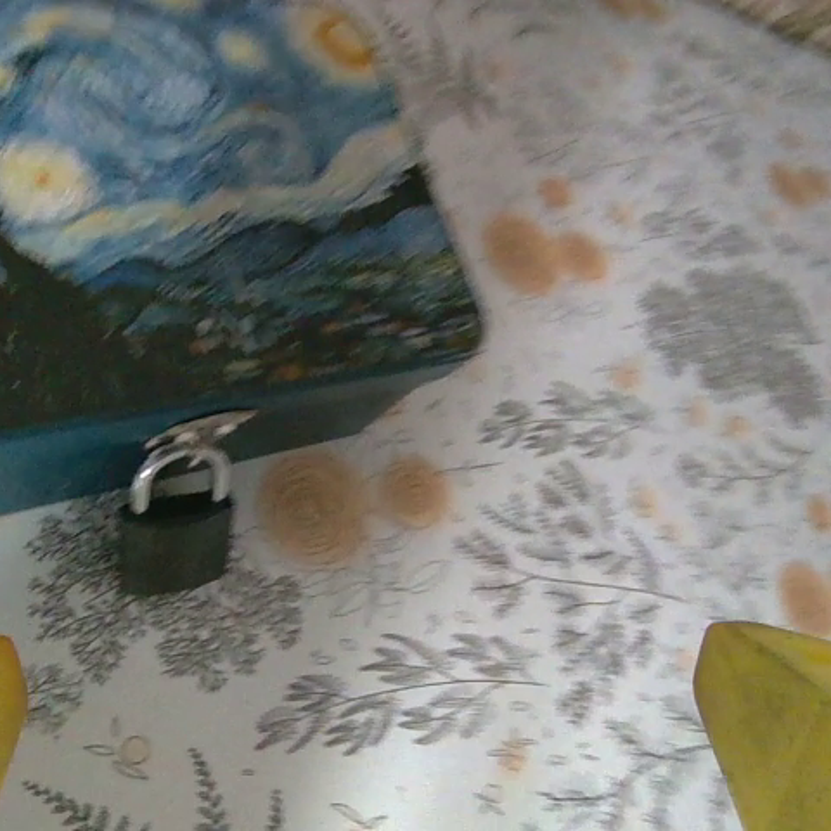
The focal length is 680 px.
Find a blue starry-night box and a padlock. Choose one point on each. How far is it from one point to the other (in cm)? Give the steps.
Blue starry-night box: at (87, 225), depth: about 15.5 cm
Padlock: at (175, 537), depth: about 18.6 cm
Gap in the image plane: about 7.8 cm
Depth gap = 18.6 - 15.5 = 3.1 cm
Total distance = sqrt(gap in the image plane^2 + depth gap^2) = sqrt(7.8^2 + 3.1^2) = 8.4 cm
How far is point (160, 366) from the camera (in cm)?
15.1
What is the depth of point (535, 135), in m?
0.368
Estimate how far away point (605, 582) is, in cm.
27.9
